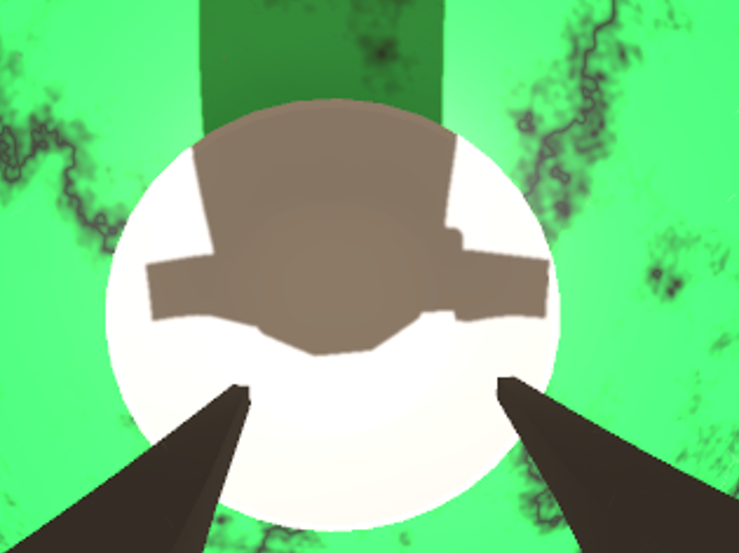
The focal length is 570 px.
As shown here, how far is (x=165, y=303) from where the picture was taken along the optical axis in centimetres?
20.8

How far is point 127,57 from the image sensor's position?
199mm

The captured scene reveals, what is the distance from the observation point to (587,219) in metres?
0.225

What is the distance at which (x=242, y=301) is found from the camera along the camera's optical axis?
218 mm

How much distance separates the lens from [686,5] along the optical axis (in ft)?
0.685

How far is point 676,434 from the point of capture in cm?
25.2

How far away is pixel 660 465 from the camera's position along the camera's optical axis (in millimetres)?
105

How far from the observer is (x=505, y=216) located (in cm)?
20.1

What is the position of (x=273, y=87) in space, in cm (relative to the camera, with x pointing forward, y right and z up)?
(20.6, -3.7, 7.2)

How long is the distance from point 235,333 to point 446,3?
15.5 centimetres

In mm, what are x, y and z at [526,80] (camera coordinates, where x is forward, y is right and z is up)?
(212, 64, 77)
